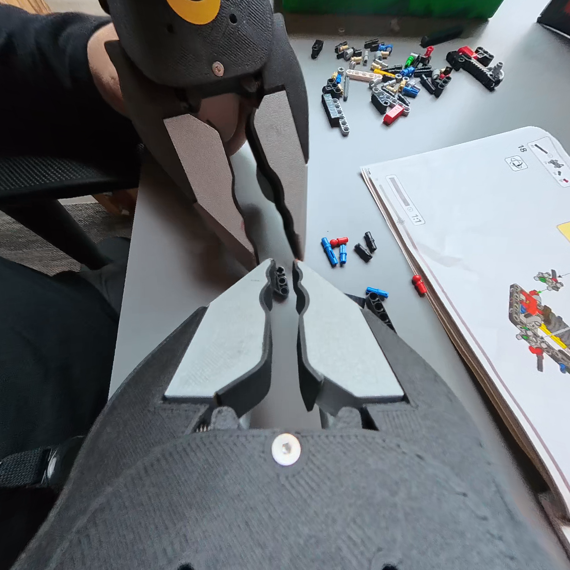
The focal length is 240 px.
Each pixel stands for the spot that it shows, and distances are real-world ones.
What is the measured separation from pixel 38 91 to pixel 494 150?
1.290 ft

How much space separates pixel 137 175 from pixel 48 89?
0.075m

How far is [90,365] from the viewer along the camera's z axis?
0.194 m

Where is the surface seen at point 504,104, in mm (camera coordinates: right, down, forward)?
(232, -191, 253)

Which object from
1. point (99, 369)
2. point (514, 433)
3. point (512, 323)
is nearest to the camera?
point (514, 433)

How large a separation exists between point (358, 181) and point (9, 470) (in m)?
0.297

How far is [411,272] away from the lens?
187 mm

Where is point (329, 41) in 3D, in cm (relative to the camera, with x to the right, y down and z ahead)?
(5.3, -29.1, 28.6)

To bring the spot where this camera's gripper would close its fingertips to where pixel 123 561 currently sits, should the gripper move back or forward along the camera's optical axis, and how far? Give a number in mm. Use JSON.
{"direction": "back", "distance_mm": 116}

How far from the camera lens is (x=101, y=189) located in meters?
0.229

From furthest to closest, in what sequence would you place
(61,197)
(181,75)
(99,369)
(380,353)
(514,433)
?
1. (61,197)
2. (99,369)
3. (514,433)
4. (181,75)
5. (380,353)

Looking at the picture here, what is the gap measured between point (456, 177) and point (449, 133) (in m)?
0.058

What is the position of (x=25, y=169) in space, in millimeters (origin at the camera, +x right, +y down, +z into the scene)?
(-236, -105, 217)

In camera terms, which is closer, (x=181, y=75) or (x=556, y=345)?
(x=181, y=75)

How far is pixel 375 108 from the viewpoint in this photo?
0.815 ft

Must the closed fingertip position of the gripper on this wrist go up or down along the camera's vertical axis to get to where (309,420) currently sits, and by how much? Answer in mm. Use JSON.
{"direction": "down", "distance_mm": 100}

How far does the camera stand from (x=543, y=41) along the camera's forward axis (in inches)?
11.47

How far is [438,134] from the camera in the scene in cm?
23.7

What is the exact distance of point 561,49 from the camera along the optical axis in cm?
28.6

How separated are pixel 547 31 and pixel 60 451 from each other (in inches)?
25.10

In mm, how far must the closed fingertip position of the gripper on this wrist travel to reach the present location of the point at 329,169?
122

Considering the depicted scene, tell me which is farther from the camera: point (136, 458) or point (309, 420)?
point (309, 420)

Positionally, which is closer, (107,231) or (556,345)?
(556,345)

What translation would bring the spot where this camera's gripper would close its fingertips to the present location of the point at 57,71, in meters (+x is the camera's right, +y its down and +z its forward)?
(-0.162, -0.139, 0.018)

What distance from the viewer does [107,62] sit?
0.493ft

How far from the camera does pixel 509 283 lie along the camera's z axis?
0.177m

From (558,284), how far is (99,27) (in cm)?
36.7
